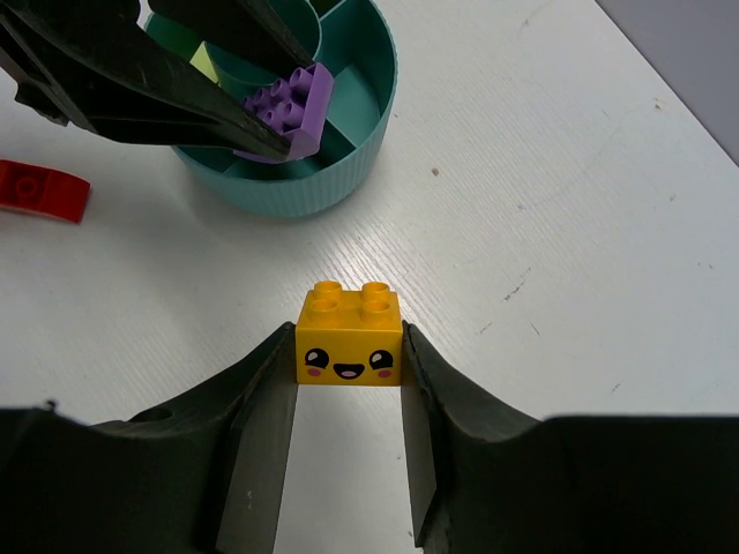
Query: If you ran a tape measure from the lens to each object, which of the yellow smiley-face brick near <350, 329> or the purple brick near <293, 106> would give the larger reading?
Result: the purple brick
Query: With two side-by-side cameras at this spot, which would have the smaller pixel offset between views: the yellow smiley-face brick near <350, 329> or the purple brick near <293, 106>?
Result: the purple brick
